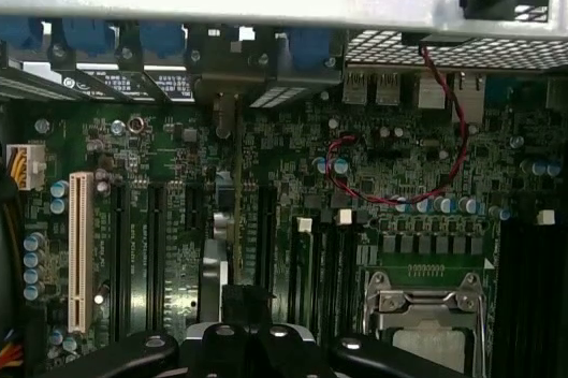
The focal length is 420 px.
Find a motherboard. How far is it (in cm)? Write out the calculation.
Pixel: (401, 273)
Opposite edges: (26, 215), (503, 227)
Span in pixels = √((503 − 26)² + (227 − 215)²) = 477 px
Actual span ≈ 27.4 cm
Distance = focal length × actual span ÷ span in pixels = 420 × 27.4 ÷ 477 = 24.1 cm
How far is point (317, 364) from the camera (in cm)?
9.2
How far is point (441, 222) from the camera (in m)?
0.244
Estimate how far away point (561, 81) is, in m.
0.216
